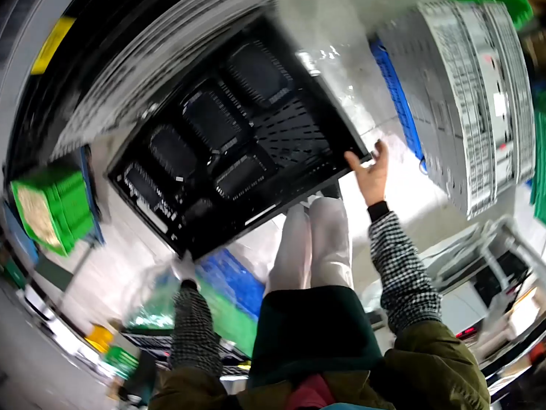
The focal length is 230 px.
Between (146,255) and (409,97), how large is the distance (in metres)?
1.583

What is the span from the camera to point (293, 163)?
0.618 meters

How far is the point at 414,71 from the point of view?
442 mm

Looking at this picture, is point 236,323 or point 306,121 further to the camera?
point 236,323

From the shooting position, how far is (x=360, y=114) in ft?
2.705

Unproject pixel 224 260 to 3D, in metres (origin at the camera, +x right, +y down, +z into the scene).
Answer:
(-0.244, 0.275, 1.089)

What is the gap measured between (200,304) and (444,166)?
0.790 metres

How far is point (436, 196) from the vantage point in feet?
3.110

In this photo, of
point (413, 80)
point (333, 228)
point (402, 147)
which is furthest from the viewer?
point (402, 147)

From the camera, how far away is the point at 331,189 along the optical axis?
93.7cm

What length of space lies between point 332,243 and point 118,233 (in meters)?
1.379

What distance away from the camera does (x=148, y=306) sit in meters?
0.729

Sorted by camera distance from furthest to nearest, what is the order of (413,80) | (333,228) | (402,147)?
(402,147)
(333,228)
(413,80)

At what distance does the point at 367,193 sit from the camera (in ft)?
1.407

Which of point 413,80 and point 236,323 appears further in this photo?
point 236,323

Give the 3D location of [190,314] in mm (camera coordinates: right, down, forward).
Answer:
(-188, 243, 442)

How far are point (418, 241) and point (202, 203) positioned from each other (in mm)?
1107

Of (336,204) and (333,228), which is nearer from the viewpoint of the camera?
(333,228)

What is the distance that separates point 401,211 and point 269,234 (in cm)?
68.5

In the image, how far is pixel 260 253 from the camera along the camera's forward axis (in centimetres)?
120.3

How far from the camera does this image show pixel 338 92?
2.651 feet

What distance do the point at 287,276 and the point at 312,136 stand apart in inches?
16.43

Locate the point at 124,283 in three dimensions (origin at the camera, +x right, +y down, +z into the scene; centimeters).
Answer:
(-118.8, 60.9, 144.6)
